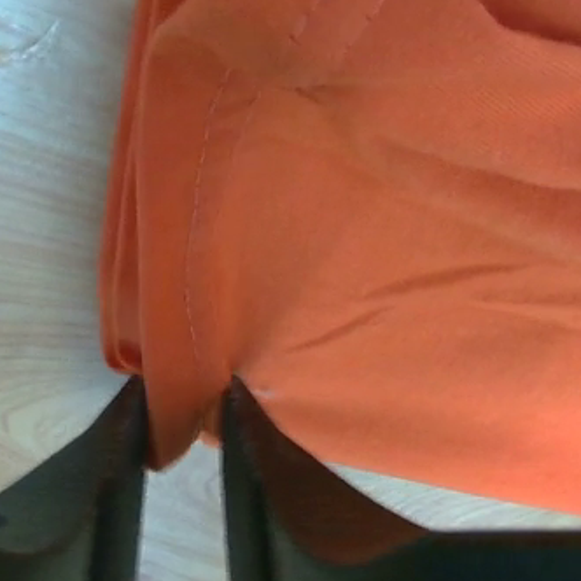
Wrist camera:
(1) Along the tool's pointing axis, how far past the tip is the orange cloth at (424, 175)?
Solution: The fingertips would draw level with the orange cloth after a forward move of 0.011 m.
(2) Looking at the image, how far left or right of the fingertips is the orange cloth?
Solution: Lining my fingers up with the orange cloth takes a sideways move of 0.041 m to the right.
